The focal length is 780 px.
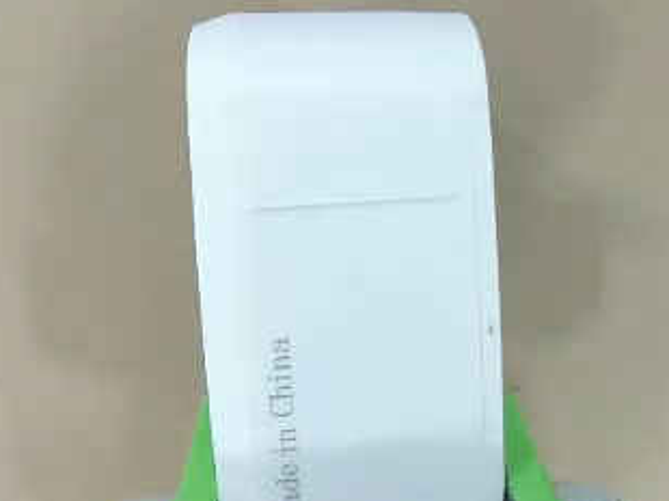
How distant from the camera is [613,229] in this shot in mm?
192

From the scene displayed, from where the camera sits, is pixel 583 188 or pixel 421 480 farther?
pixel 583 188

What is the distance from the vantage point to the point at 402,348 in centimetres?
11.8

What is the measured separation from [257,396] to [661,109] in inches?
5.30

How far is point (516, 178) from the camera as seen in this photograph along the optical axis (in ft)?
0.623

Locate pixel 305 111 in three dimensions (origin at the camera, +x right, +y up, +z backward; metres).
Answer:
(-0.004, 0.021, -0.117)

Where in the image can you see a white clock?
[346,290]

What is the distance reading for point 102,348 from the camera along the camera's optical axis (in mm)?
189

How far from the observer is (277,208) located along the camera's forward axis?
0.383ft

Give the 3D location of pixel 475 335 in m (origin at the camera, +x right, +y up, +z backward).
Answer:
(0.022, -0.013, -0.119)

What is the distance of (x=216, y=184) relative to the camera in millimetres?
117

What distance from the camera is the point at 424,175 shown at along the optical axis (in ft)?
0.386

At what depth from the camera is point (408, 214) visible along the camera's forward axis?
11.8cm

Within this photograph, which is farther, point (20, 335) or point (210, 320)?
point (20, 335)

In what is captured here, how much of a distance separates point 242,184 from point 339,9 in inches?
3.37

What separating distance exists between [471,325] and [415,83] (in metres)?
0.038

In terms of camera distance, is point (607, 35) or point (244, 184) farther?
point (607, 35)
